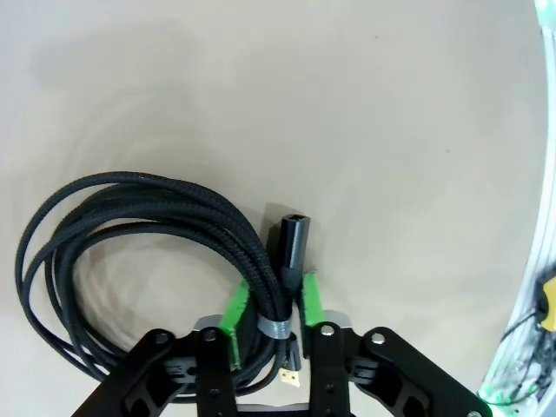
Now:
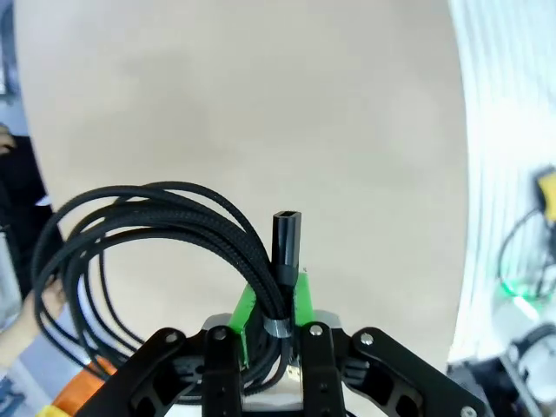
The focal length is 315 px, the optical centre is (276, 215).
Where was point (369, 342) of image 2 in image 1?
on the gripper
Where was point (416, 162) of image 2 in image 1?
[440, 345]
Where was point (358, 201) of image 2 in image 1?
hidden
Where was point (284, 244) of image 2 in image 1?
moved
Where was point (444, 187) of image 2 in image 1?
[466, 367]
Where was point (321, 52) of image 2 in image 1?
[305, 131]
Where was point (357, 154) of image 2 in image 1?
hidden
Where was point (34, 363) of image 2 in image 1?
out of view
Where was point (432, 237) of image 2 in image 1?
out of view
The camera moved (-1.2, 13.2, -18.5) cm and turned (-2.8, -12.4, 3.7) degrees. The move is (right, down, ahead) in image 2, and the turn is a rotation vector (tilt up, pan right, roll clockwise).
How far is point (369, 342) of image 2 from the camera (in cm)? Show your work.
Same point in image 1: it moves with the camera, so can't triangulate
Estimated depth ≈ 10.4 cm
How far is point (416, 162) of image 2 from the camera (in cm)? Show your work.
Same point in image 1: (440, 345)
Lens distortion: too large to triangulate
Estimated depth ≈ 34.0 cm
